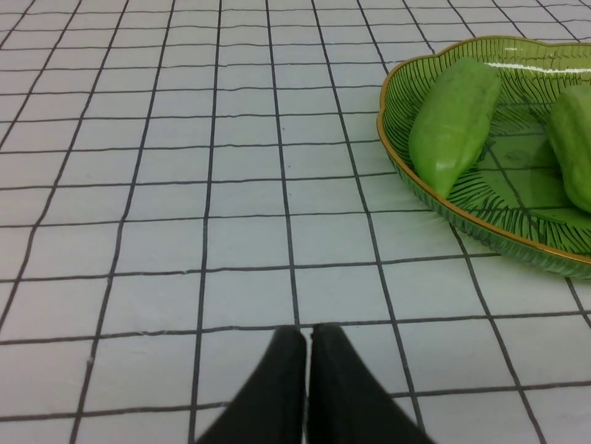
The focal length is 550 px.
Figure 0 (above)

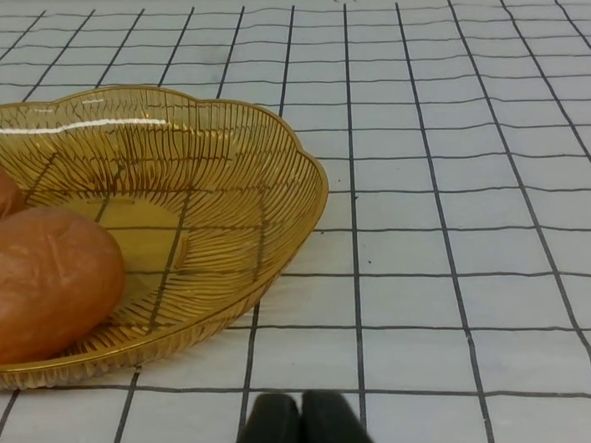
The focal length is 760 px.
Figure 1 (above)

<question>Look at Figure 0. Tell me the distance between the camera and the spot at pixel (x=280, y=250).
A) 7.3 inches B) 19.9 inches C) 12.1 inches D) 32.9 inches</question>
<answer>C</answer>
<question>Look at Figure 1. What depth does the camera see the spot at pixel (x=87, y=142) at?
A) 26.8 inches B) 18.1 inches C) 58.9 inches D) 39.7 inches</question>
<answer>B</answer>
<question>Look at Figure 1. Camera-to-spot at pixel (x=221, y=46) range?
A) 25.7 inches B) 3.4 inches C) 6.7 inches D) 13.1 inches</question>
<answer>A</answer>
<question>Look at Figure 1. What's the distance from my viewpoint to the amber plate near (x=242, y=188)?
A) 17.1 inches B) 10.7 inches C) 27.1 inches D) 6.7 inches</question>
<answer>A</answer>
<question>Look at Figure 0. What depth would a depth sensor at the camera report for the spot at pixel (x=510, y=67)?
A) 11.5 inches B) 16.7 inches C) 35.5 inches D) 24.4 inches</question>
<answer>B</answer>
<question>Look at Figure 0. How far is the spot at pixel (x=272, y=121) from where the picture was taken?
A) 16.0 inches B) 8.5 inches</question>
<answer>A</answer>
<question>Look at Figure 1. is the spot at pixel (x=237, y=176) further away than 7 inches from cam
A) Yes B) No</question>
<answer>A</answer>
